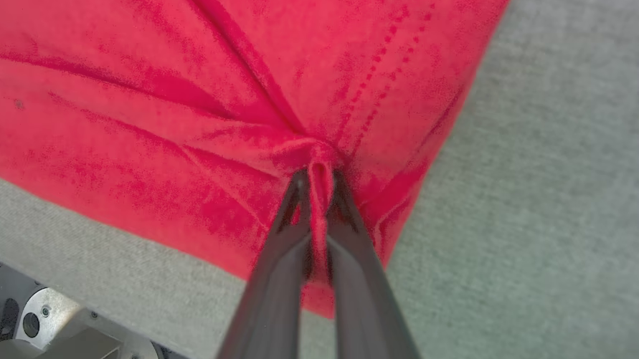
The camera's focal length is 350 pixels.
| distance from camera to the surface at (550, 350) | 10 cm |
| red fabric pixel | (143, 13) |
